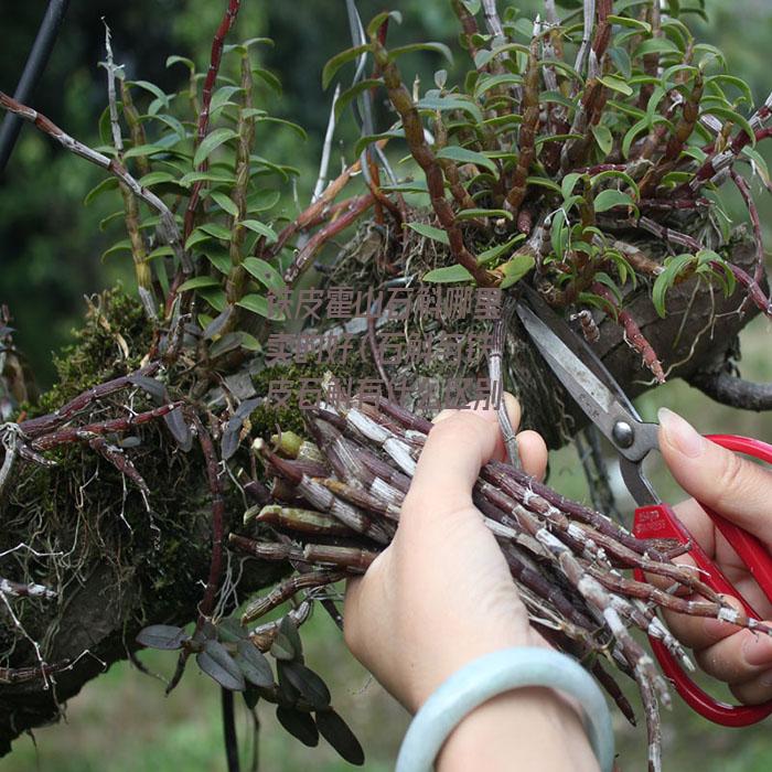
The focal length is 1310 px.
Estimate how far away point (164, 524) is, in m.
0.533
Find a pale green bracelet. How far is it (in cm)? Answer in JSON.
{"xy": [495, 684], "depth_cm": 41.5}
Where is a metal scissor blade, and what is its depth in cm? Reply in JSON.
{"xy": [591, 392], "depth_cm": 52.5}
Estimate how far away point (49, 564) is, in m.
0.529
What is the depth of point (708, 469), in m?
0.494
